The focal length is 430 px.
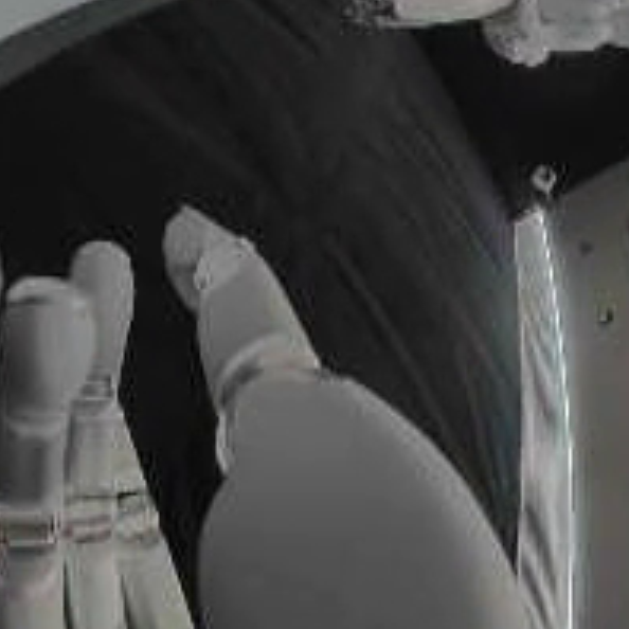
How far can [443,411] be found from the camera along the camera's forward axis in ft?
4.525

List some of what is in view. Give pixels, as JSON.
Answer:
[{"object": "palm", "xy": [58, 611]}]

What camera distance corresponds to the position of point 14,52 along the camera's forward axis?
21.5cm

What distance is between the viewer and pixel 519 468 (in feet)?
6.164

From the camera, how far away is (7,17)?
0.169m
